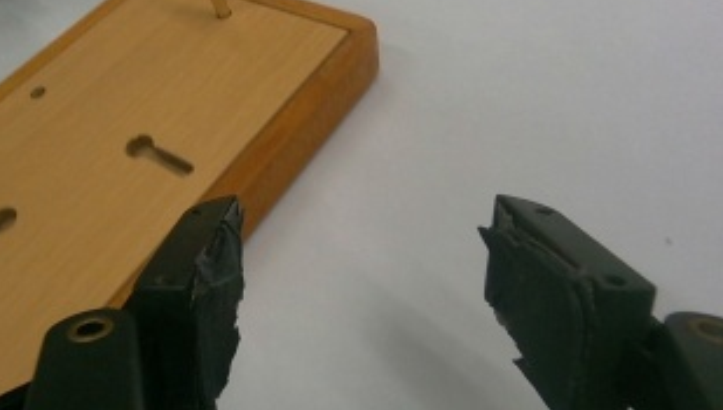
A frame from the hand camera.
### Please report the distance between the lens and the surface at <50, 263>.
139 millimetres

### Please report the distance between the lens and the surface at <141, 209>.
147 millimetres

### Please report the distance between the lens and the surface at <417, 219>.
161 millimetres

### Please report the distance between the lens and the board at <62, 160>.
160 millimetres

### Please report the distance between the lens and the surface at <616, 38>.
198 millimetres

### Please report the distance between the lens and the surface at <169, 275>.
71 millimetres

